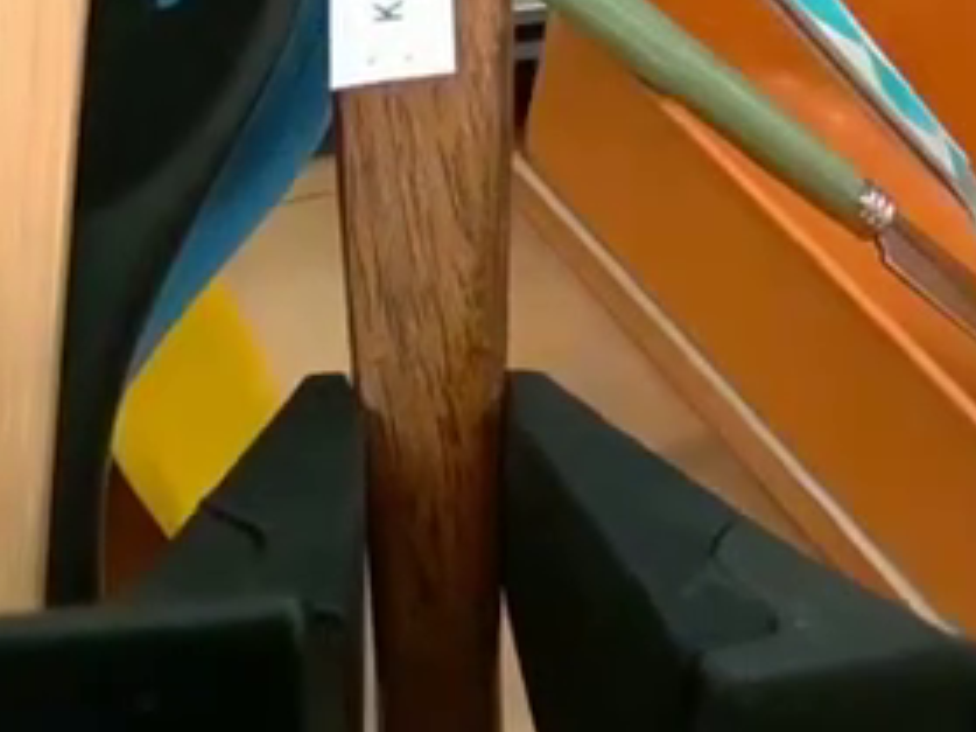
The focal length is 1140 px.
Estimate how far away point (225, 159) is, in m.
0.107
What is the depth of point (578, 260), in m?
0.247
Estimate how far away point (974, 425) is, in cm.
16.9
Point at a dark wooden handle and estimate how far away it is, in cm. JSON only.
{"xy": [425, 155], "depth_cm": 10.1}
